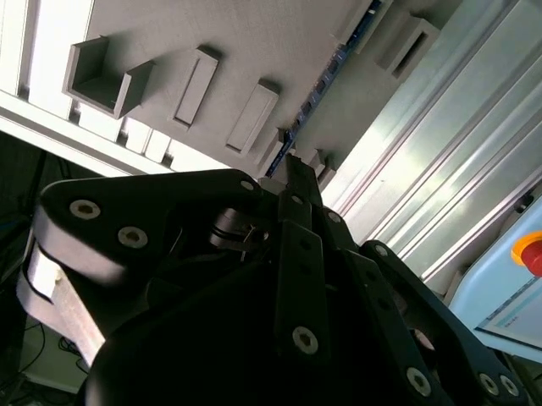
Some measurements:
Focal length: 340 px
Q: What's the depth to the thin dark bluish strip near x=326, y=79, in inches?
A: 8.7
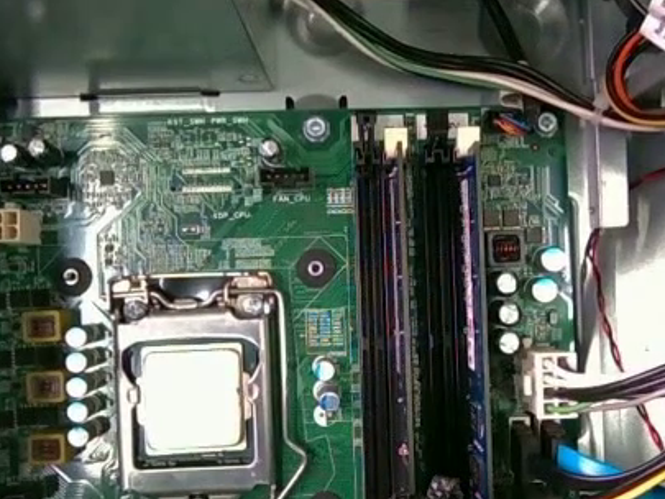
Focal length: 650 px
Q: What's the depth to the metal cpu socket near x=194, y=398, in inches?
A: 7.8
